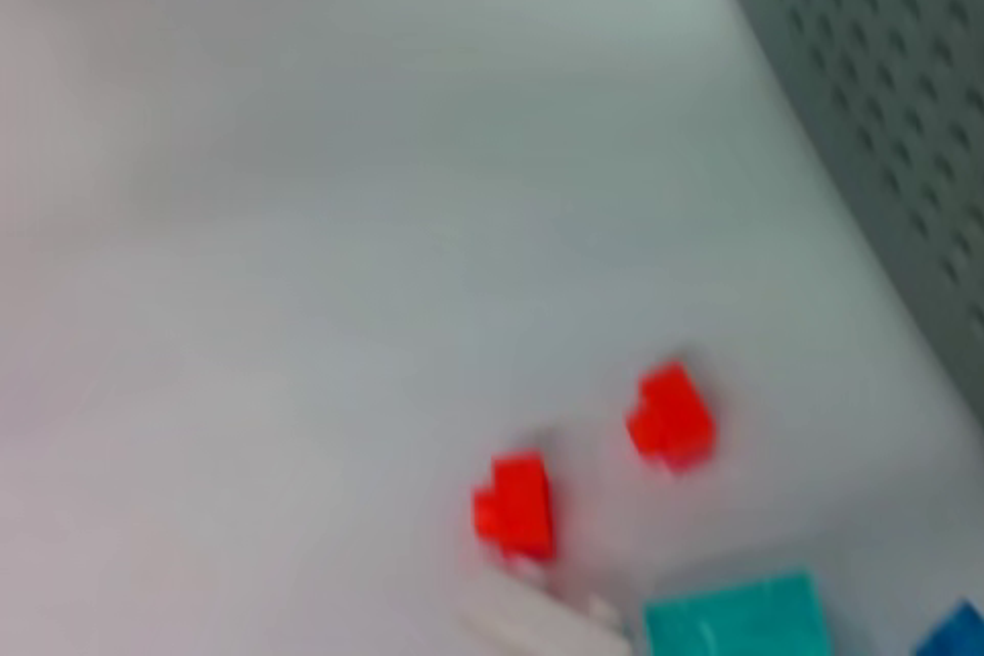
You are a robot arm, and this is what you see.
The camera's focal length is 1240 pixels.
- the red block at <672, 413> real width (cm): 1.7
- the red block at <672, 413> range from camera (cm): 24.3
